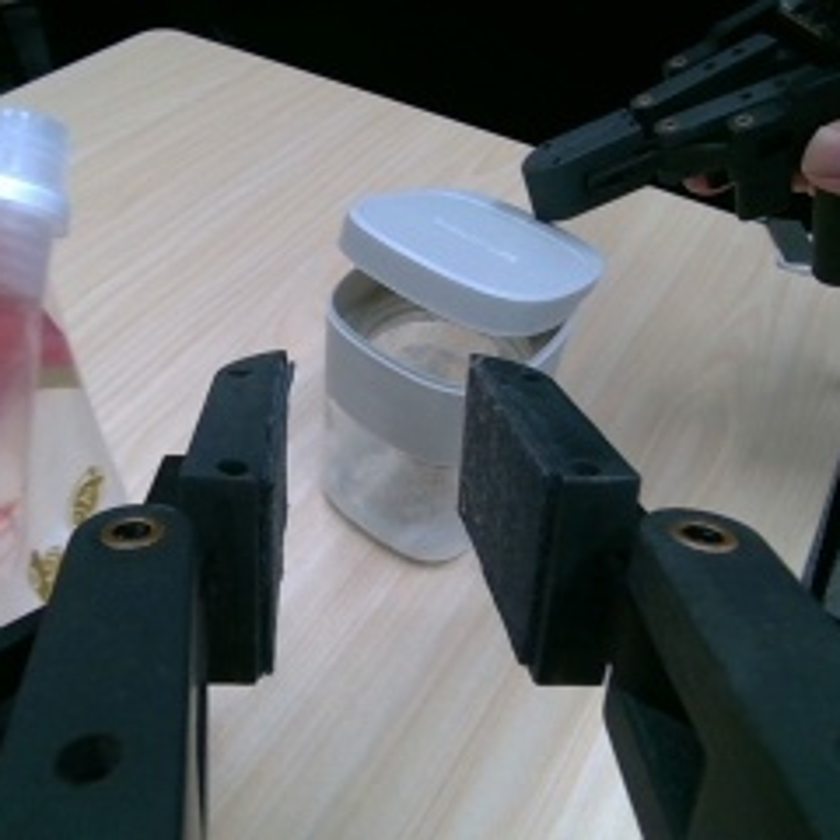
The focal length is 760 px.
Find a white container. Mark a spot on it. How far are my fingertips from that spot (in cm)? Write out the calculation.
Where the fingertips would meet: pixel (393, 470), depth: about 11.4 cm
White container: pixel (470, 281), depth: about 23.0 cm
Forward = object depth - fingertip depth = 23.0 - 11.4 = 11.6 cm
Right of the fingertips: about 3.3 cm
Down from the fingertips: about -4.9 cm
Distance = sqrt(forward^2 + right^2 + down^2) = sqrt(11.6^2 + 3.3^2 + (-4.9)^2) = 13.0 cm
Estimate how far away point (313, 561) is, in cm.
31.0
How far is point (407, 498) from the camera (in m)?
0.283
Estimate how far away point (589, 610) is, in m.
0.084
